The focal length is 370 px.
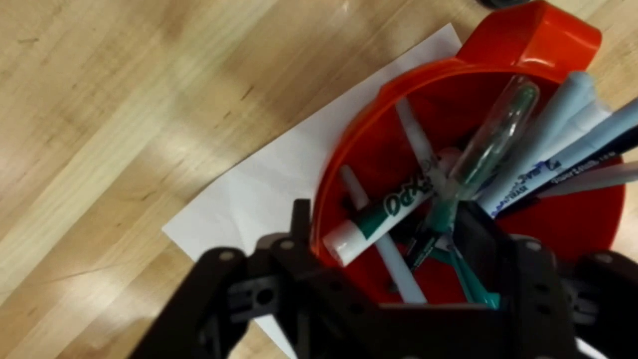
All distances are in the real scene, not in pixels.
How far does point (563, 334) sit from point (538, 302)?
1.2 centimetres

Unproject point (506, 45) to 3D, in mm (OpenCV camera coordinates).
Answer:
(77, -56, 152)

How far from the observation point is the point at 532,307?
0.282 feet

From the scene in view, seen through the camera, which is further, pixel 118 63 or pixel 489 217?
pixel 118 63

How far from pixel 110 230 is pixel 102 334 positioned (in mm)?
87

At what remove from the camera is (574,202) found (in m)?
0.176

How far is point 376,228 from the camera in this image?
18.3 cm

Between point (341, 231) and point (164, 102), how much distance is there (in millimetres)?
133

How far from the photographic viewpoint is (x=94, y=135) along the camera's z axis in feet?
0.731

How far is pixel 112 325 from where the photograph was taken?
0.874ft

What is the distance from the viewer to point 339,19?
0.704 feet

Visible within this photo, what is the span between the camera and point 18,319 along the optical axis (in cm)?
25.9

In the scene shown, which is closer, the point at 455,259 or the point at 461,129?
the point at 455,259

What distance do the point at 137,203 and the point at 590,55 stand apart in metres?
0.251

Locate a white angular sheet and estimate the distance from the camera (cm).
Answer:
(259,192), 23.2 cm

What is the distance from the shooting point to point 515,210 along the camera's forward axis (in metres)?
0.186

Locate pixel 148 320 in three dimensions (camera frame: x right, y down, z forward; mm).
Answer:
(-125, 102, 266)

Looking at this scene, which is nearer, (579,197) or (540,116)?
(540,116)
